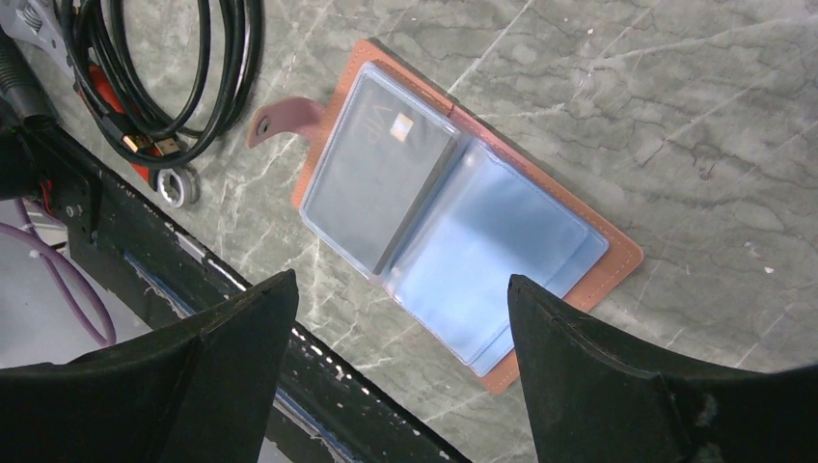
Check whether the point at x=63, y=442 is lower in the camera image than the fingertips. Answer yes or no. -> Yes.
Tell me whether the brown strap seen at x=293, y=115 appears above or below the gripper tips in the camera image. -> Above.
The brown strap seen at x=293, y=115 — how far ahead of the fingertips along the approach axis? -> 4.1 in.
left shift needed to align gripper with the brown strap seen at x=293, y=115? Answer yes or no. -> Yes.
